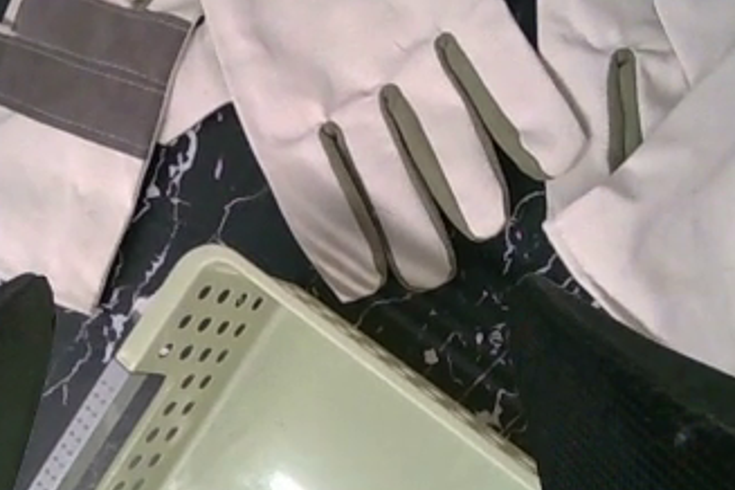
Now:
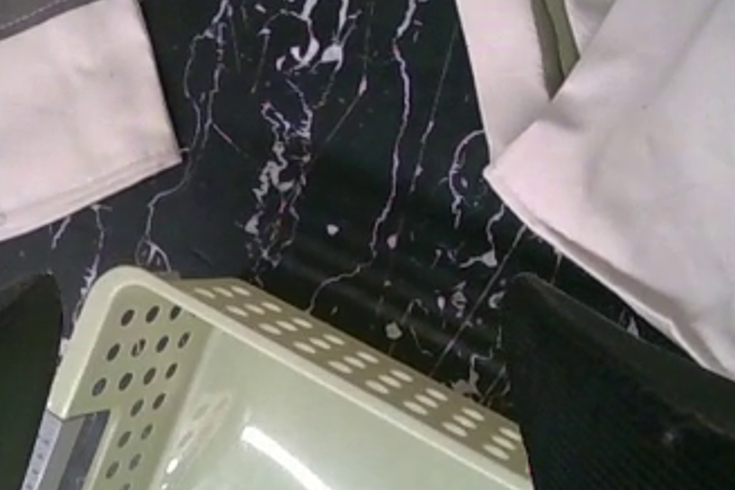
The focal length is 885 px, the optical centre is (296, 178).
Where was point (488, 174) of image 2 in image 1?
[547, 226]
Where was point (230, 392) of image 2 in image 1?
[266, 390]
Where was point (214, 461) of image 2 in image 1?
[239, 451]
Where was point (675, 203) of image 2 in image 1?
[707, 281]
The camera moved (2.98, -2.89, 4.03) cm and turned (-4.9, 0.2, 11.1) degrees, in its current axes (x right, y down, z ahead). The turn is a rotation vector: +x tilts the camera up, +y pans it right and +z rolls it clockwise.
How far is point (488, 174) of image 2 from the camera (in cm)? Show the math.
In image 1: (547, 226)
Lens distortion: small
Corrected for the turn = (547, 226) rotated by (4.9, -0.2, -11.1) degrees = (541, 102)
Disparity in y = 102 - 174 = -72 px
Pixels from centre = 102 - 178 = -76 px
Depth = (focal length · move down - pixels from centre · move ahead) / disparity = (885 · (-2.89) - (-76) · 4.03) / (-72) = (-2557.65 - (-306.28)) / (-72) = -2251.37 / (-72) = 31.3 cm
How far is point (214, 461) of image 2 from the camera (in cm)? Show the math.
In image 1: (239, 451)
Lens distortion: small
Corrected for the turn = (239, 451) rotated by (4.9, -0.2, -11.1) degrees = (282, 376)
Disparity in y = 376 - 461 = -85 px
Pixels from centre = 376 - 178 = 198 px
Depth = (focal length · move down - pixels from centre · move ahead) / disparity = (885 · (-2.89) - 198 · 4.03) / (-85) = (-2557.65 - 797.94) / (-85) = -3355.59 / (-85) = 39.5 cm
